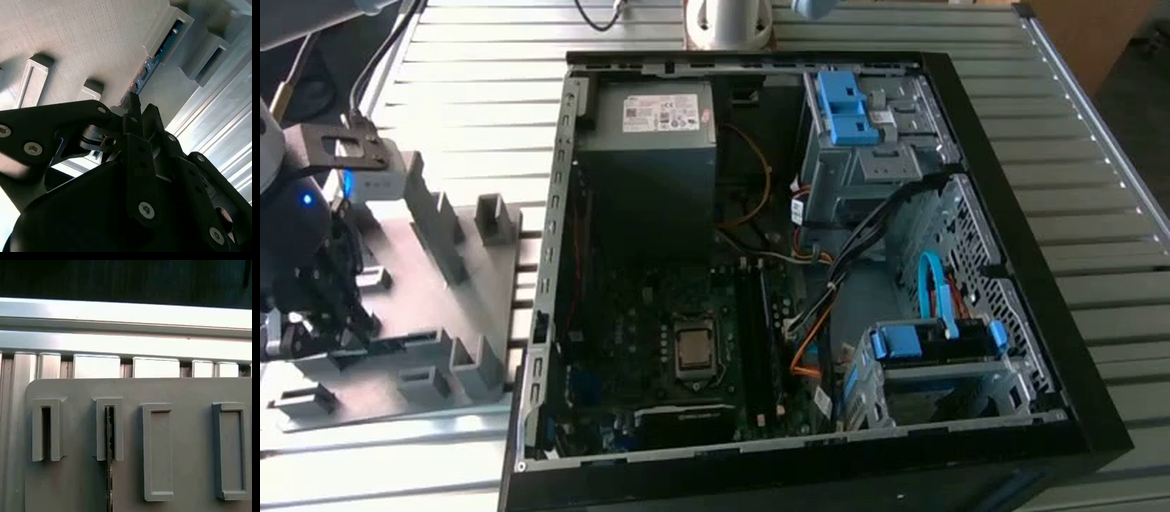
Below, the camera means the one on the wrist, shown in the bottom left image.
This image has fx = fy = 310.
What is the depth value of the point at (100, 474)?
The depth is 194 mm.
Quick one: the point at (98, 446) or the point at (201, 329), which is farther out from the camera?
The point at (201, 329) is farther.
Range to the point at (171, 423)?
About 203 mm from the camera.
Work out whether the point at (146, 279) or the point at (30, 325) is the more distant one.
The point at (146, 279), I'd say.
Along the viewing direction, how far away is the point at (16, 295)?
1008 mm.
